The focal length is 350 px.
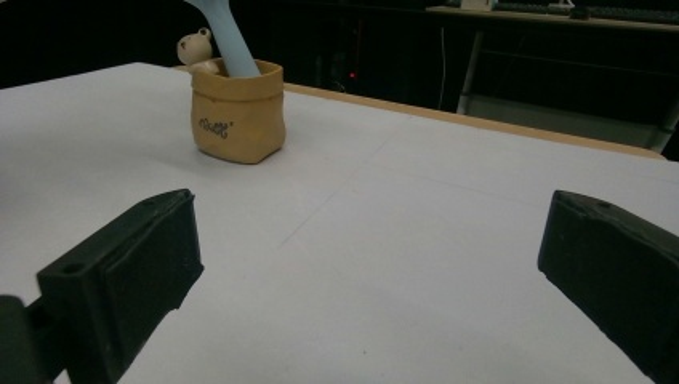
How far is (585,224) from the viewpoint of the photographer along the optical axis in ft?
0.247

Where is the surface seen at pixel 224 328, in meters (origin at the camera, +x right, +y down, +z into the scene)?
(-0.054, 0.066, 0.166)

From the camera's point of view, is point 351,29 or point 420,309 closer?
point 420,309

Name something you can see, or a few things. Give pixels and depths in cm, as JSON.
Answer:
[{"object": "pouch-shaped holder", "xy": [237, 112], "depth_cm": 28.3}]

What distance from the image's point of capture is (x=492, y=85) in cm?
156.2

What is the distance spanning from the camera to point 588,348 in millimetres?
163

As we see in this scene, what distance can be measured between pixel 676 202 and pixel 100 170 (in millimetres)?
468

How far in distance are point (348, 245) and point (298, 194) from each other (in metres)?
0.069

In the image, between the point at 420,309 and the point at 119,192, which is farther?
the point at 119,192

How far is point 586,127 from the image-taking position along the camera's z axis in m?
1.448

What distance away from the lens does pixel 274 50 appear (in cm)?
153.9

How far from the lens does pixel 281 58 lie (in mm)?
1577

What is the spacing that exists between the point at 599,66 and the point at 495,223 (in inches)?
59.74

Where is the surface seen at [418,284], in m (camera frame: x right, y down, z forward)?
(0.045, 0.052, 0.194)

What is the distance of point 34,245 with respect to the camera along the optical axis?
21.1 cm

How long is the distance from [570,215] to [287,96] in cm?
44.5

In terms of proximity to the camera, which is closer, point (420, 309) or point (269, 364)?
point (269, 364)

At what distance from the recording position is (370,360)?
15.5 centimetres
